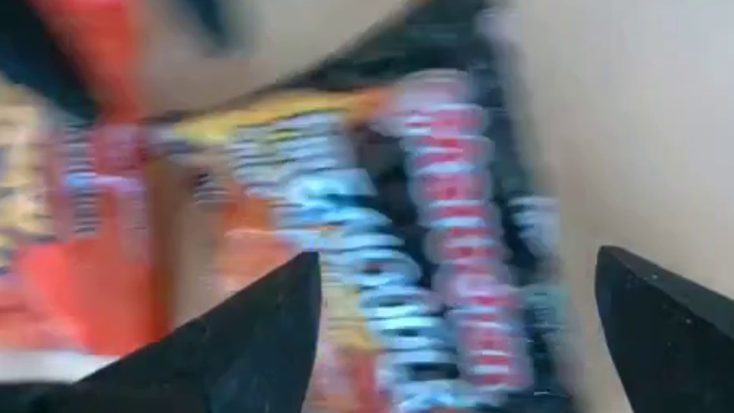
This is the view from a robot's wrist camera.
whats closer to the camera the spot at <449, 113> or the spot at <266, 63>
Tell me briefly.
The spot at <449, 113> is closest.

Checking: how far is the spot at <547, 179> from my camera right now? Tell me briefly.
Its depth is about 0.169 m.

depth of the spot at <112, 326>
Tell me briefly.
The depth is 0.198 m.

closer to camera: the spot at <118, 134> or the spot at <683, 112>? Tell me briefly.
The spot at <683, 112>, by the look of it.

